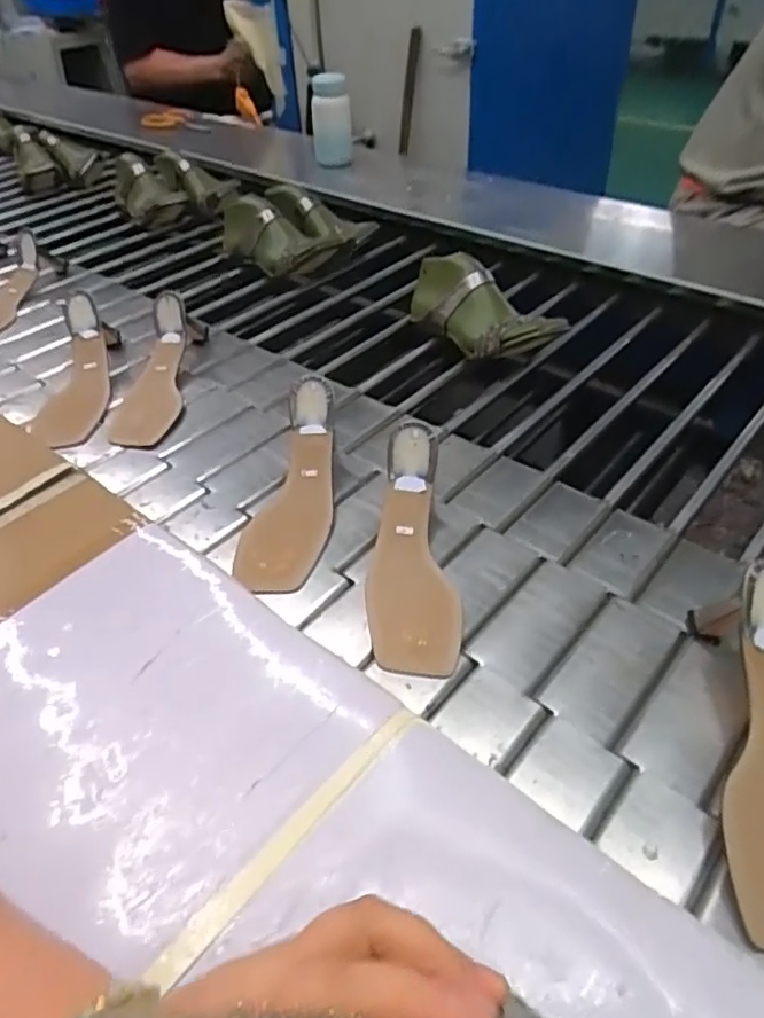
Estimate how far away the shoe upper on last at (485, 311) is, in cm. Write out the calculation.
Endpoints: (424, 258), (548, 342)
Real size: about 18.8 cm
Apparent size = sqrt((548 - 424)^2 + (342 - 258)^2) = 150 px
Focal length: about 660 px
Depth = focal length * real size / apparent size = 660 * 18.8 / 150 = 82.7 cm
